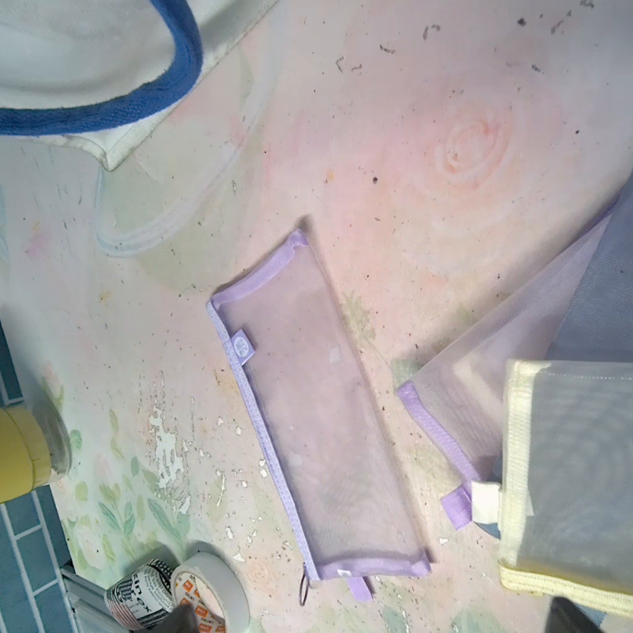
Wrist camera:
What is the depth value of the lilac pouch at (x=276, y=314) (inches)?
It's roughly 11.9 in from the lens.

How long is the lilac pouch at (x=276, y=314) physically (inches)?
9.0 in end to end.

